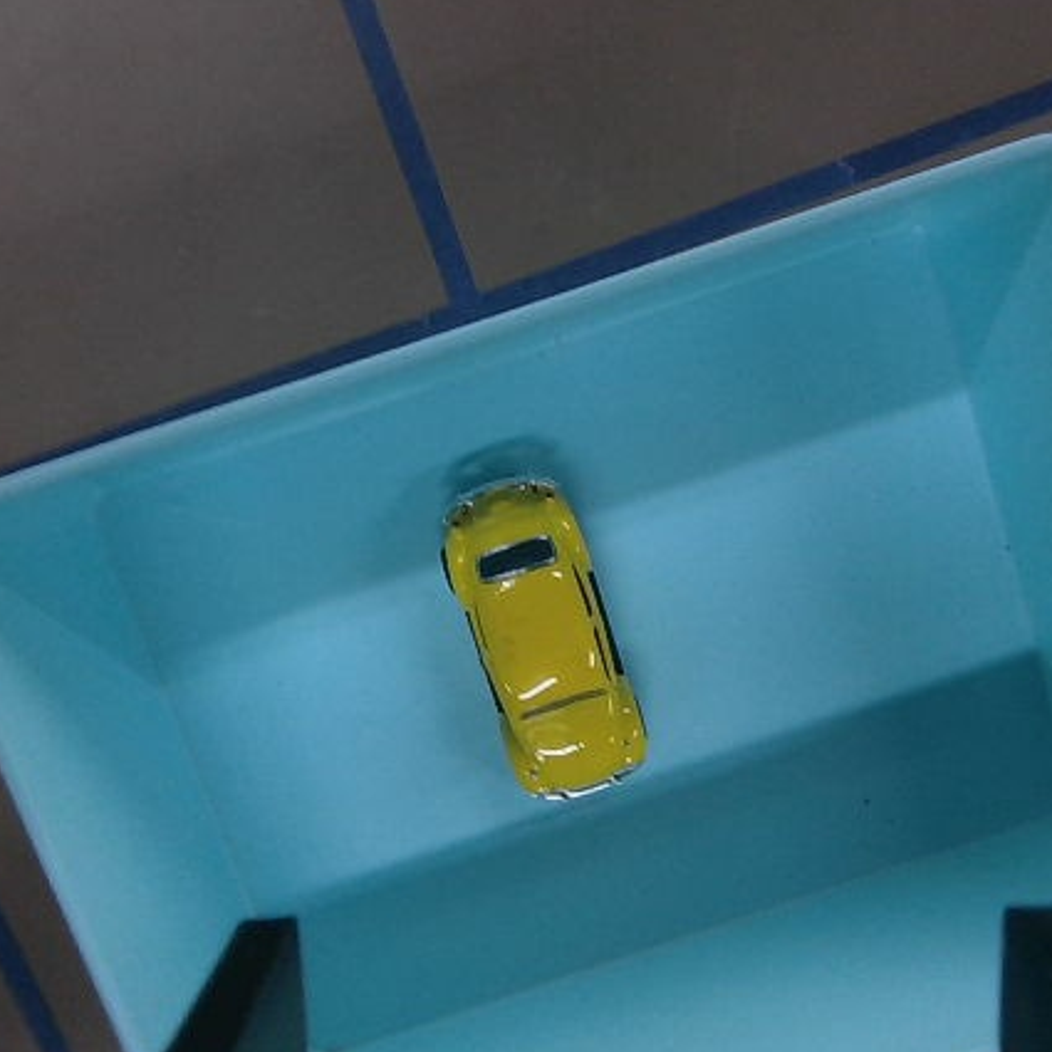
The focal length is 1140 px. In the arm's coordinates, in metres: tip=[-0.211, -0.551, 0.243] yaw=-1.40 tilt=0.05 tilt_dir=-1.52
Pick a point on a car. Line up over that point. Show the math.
Car: at (518, 565)
Where the gripper would land: (564, 638)
Gap right in the picture ~ -0.014 m
Gap up in the picture ~ 0.025 m
Picture right, in the arm's axes = (cos(yaw), sin(yaw)) = (cos(-1.40), sin(-1.40)) = (0.170, -0.985)
Picture up, in the arm's axes = (-sin(yaw), cos(yaw)) = (0.985, 0.170)
Move = gap right * picture right + gap up * picture up = -0.014 * (0.170, -0.985) + 0.025 * (0.985, 0.170) = (0.022, 0.018) m
Target = tip + move = (-0.211, -0.551) + (0.022, 0.018) = (-0.189, -0.533) m
Length of the move = sqrt(0.022**2 + 0.018**2) = 0.028 m
Already lined up (within 0.02 m)? 0.028 >= 0.02, so no
